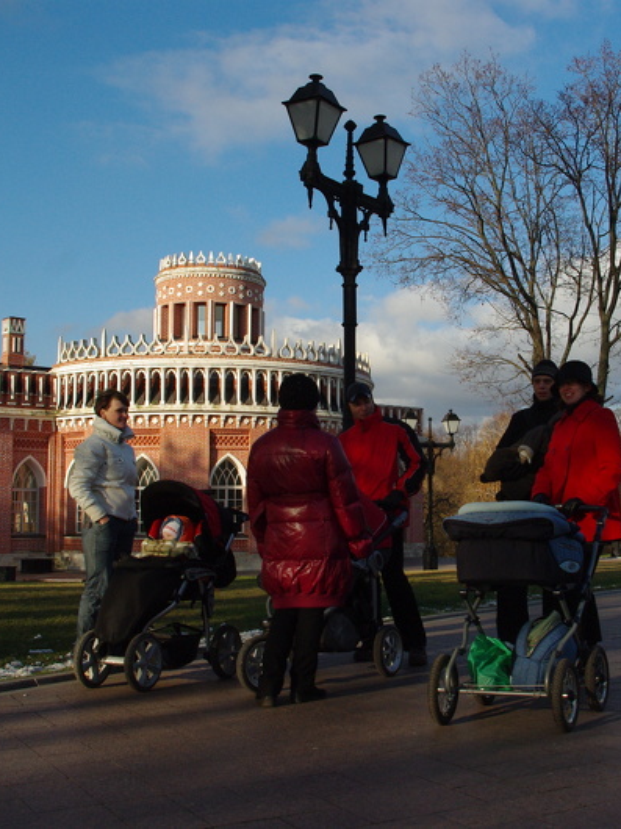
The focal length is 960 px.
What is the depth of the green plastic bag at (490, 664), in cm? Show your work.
Edge pixels: (486, 635), (487, 688)
True span ~ 29.4 cm
Span in pixels = sqrt((487 - 486)**2 + (688 - 635)**2) = 53 px
Distance = focal length * true span / span in pixels = 960 * 29.4 / 53 = 532.5 cm
